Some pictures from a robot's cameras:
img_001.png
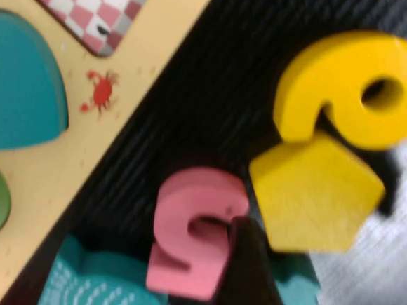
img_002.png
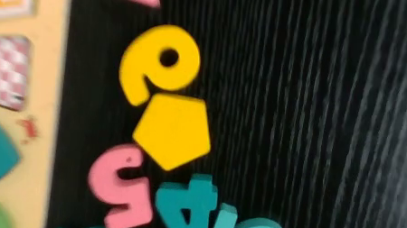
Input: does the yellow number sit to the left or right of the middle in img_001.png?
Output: right
